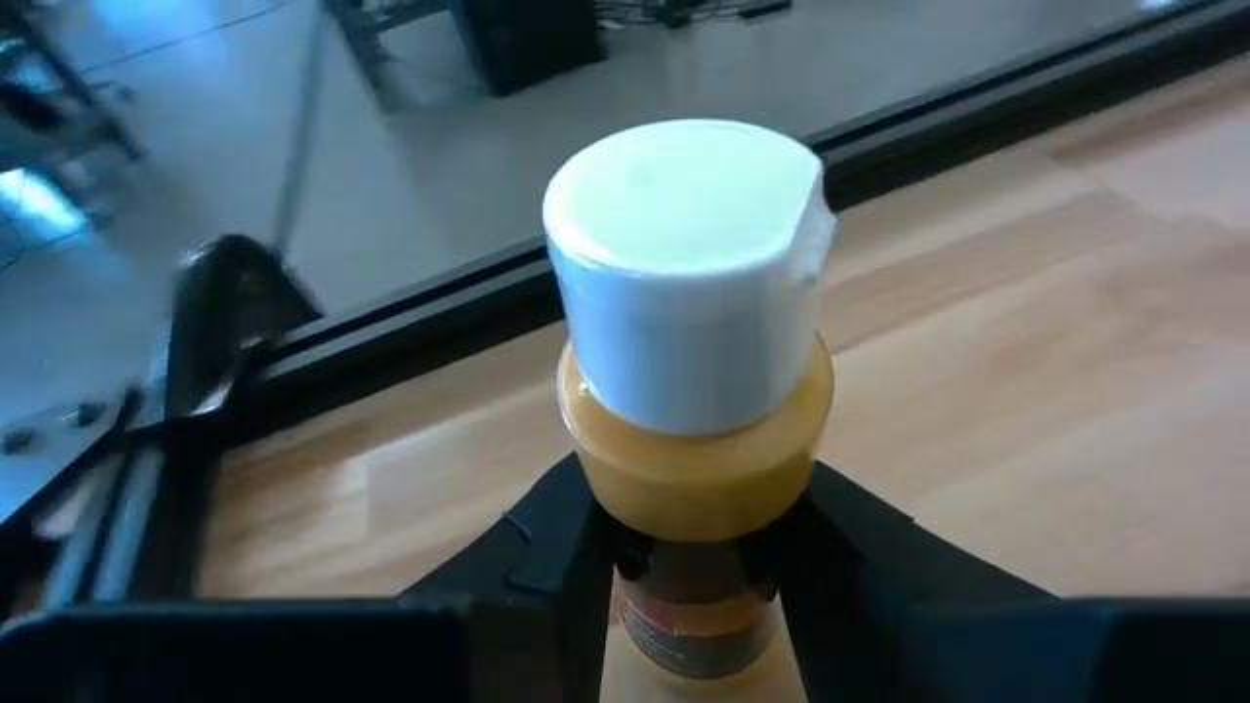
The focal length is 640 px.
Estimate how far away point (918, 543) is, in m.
0.069
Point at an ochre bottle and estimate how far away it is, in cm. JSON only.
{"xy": [688, 217], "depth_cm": 5.4}
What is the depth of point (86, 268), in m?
2.128
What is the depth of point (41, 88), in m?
2.531
